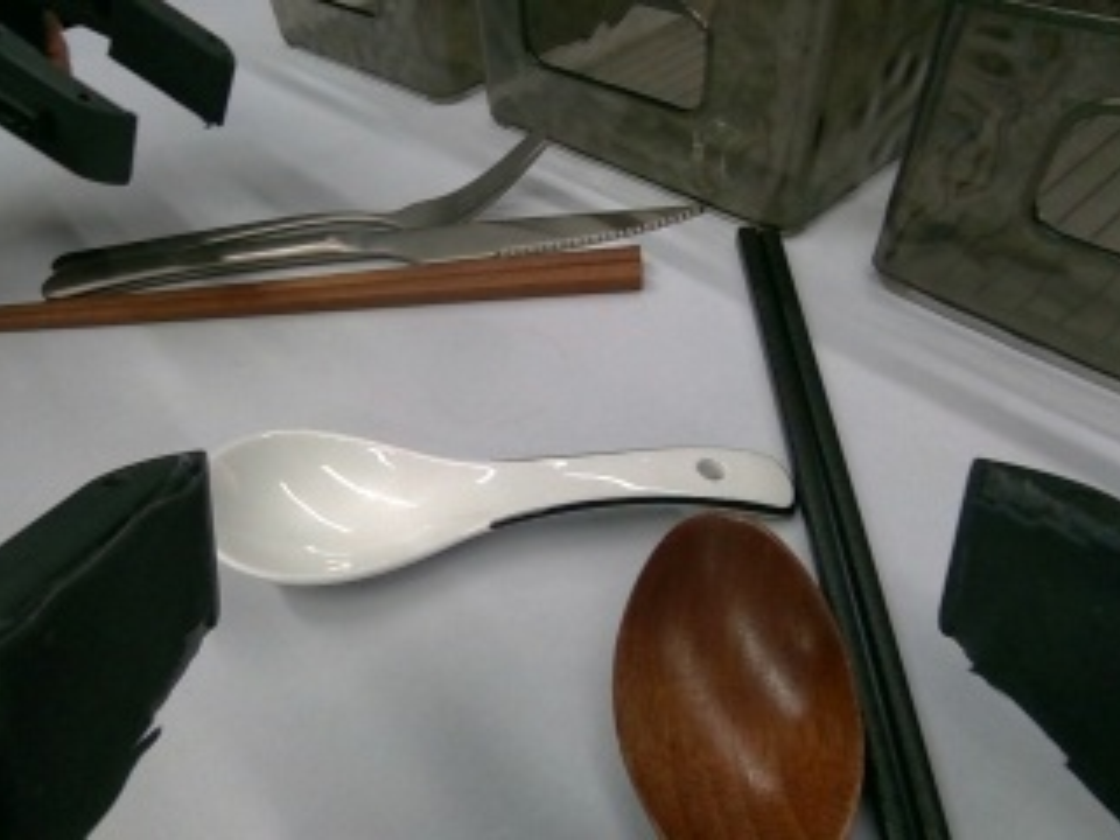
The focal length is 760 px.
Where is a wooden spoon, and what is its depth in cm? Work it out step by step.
Pixel: (733, 694)
Edge pixels: (614, 677), (848, 677)
Size in pixels = 848 - 614 = 234 px
Actual size ≈ 4.1 cm
Distance from the camera = focal length × actual size / size in pixels = 760 × 4.1 / 234 = 13.3 cm
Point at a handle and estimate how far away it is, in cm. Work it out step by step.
Pixel: (652, 477)
Edge pixels: (493, 489), (787, 478)
Size in pixels = √((787 - 493)² + (489 - 478)²) = 294 px
Actual size ≈ 6.6 cm
Distance from the camera = focal length × actual size / size in pixels = 760 × 6.6 / 294 = 17.1 cm
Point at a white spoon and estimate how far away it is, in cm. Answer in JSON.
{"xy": [337, 505], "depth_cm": 17.2}
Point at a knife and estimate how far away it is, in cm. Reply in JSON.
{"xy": [509, 236], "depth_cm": 25.6}
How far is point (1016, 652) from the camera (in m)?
0.08
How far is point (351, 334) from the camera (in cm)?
23.5
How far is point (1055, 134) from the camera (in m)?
0.16
